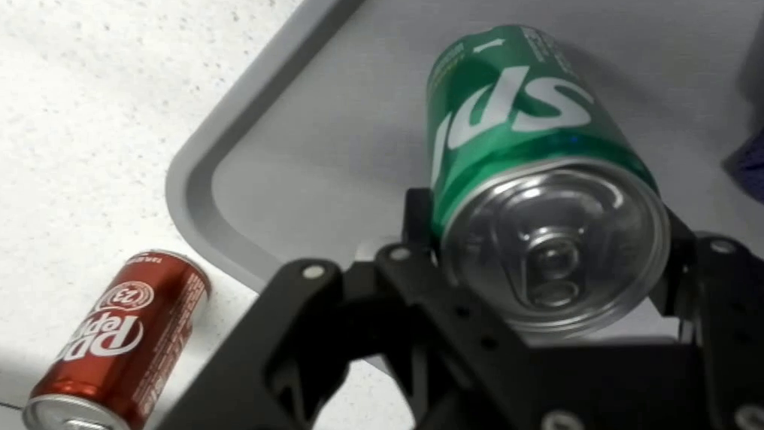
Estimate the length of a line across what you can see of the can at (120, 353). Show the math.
True size ≈ 5.6 cm
Edge pixels: (80, 324), (163, 384)
Apparent size = √((163 - 80)² + (384 - 324)²) = 102 px
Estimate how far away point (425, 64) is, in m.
0.264
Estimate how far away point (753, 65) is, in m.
0.252
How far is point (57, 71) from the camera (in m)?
0.285
